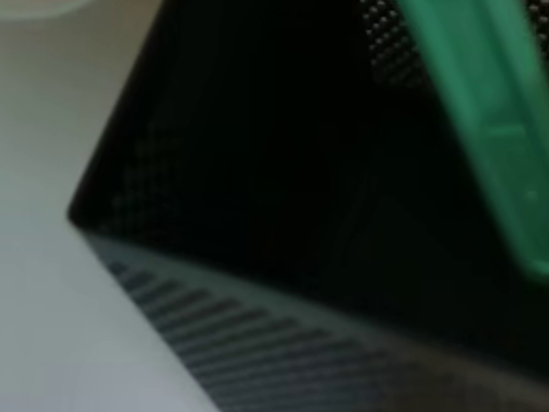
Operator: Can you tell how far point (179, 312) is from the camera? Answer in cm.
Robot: Roughly 14.8 cm
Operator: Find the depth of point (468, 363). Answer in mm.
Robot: Roughly 125 mm
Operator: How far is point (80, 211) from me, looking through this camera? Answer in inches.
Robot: Roughly 5.2 in
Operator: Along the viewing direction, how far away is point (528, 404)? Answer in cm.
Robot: Roughly 13.0 cm
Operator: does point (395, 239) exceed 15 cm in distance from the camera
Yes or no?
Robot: Yes
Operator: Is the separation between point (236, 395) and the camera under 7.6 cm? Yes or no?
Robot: No
